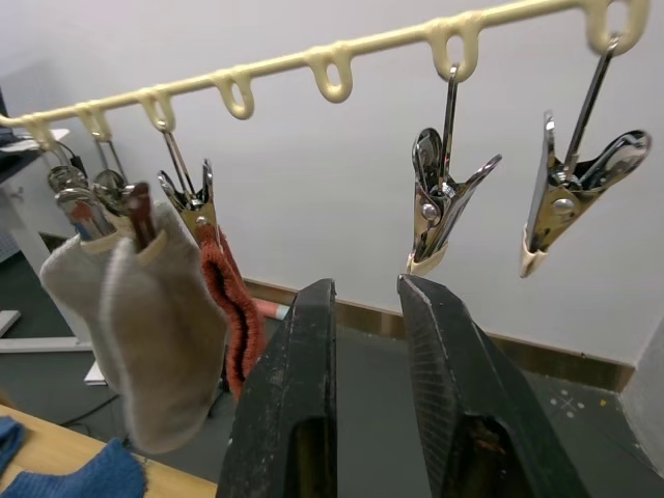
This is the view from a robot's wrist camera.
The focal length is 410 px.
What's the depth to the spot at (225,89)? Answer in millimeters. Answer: 187 mm
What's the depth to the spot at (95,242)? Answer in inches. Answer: 8.2 in
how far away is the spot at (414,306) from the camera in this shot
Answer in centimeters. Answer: 8.9 cm
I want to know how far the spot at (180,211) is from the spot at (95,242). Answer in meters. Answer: 0.049 m
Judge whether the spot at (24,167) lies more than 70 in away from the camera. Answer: no
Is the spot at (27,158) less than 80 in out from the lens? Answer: yes
